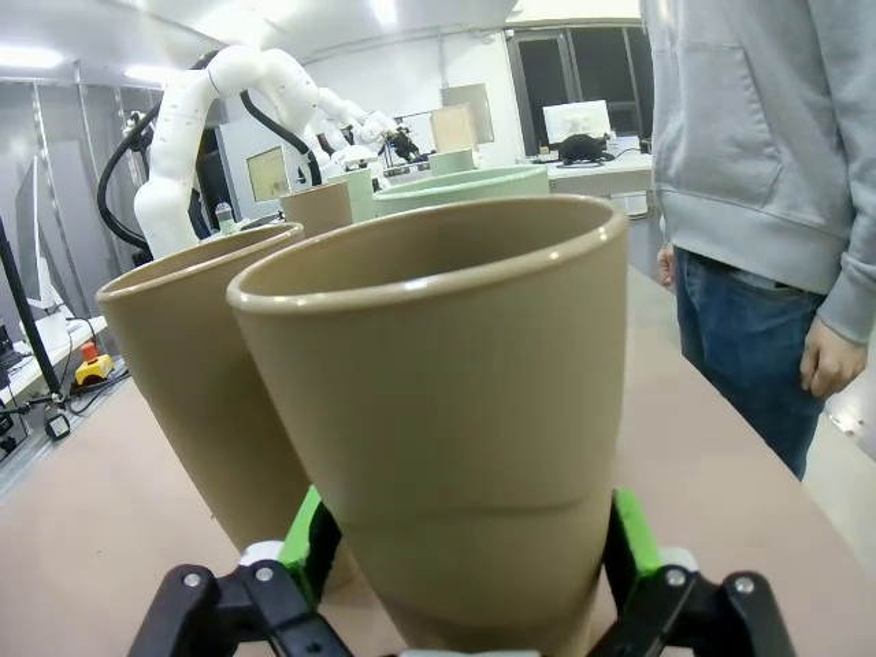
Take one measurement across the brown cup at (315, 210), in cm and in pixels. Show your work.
Real size ≈ 7.9 cm
Opposite edges: (288, 219), (349, 200)
Size in pixels = √((349 − 288)² + (219 − 200)²) = 64 px
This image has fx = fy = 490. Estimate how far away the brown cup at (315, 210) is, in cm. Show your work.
Depth = focal length × real size ÷ size in pixels = 490 × 7.9 ÷ 64 = 60.5 cm
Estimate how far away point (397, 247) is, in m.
0.12
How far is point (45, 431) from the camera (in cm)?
74.2
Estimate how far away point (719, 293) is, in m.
0.55
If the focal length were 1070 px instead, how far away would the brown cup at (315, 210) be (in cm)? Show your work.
Depth = focal length × real size ÷ size in pixels = 1070 × 7.9 ÷ 64 = 132.1 cm
